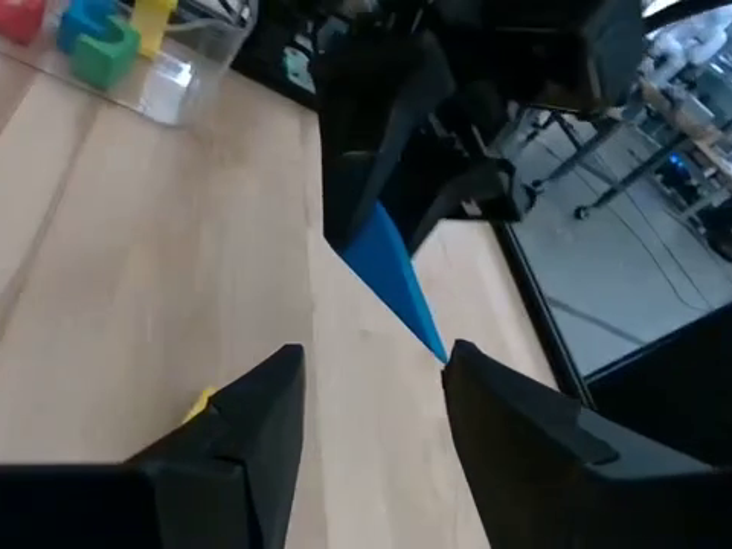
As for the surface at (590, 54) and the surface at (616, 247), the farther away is the surface at (616, 247).
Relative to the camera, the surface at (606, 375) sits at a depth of 1.589 meters.
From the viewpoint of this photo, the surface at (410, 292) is 0.185 meters away.
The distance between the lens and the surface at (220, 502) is 0.052 meters.
